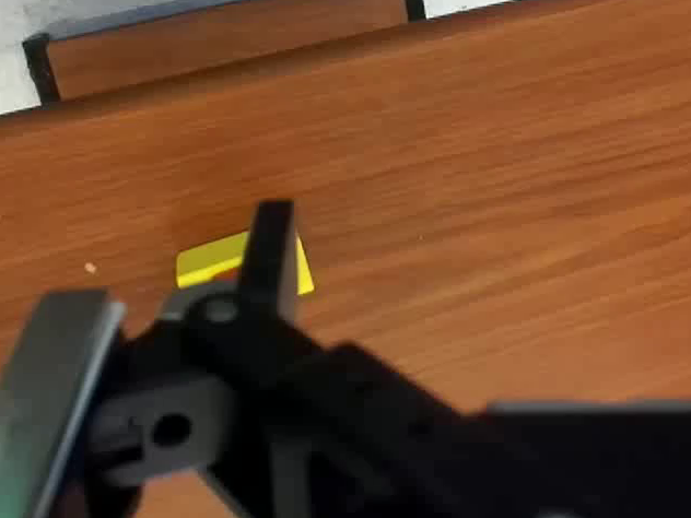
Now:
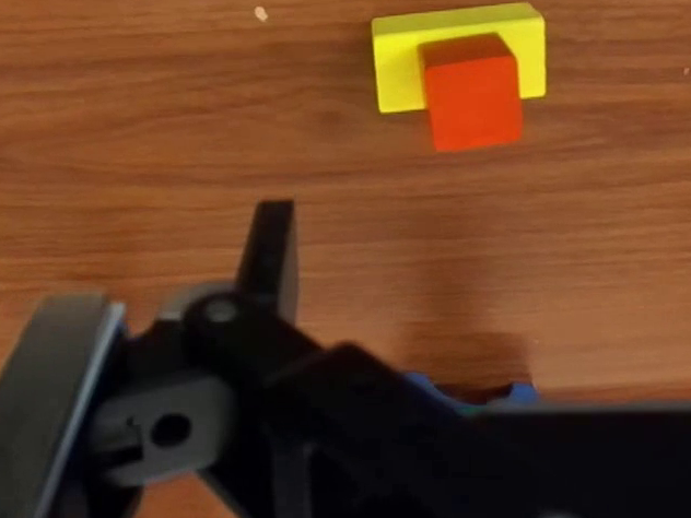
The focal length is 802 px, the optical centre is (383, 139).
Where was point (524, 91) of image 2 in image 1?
[300, 285]
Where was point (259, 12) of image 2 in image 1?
[89, 267]
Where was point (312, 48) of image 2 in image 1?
[136, 283]
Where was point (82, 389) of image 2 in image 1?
on the gripper
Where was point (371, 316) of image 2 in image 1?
hidden
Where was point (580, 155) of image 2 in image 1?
[360, 313]
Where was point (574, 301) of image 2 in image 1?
hidden
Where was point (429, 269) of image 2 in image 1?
hidden
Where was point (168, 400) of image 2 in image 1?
on the gripper
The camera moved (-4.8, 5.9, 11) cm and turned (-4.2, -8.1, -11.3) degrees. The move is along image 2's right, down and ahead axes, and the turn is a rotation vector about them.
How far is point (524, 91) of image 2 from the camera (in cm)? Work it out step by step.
Same point in image 1: (300, 285)
Lens distortion: small
Without the rotation = (300, 285) rotated by (4.2, 8.1, 11.3) degrees = (392, 217)
Shift in x = 392 − 524 = -132 px
Pixels from centre = 392 − 383 = 9 px
Depth = (focal length × move right − pixels from centre × move ahead) ÷ shift = (802 × (-4.8) − 9 × 11) ÷ (-132) = (-3849.6 − 99) ÷ (-132) = -3948.6 ÷ (-132) = 29.9 cm
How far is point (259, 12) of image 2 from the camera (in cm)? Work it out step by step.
Same point in image 1: (89, 267)
Lens distortion: small
Without the rotation = (89, 267) rotated by (4.2, 8.1, 11.3) degrees = (200, 157)
Shift in y = 157 − 12 = 145 px
Pixels from centre = 157 − 139 = 18 px
Depth = (focal length × move down − pixels from centre × move ahead) ÷ shift = (802 × 5.9 − 18 × 11) ÷ 145 = (4731.8 − 198) ÷ 145 = 4533.8 ÷ 145 = 31.3 cm
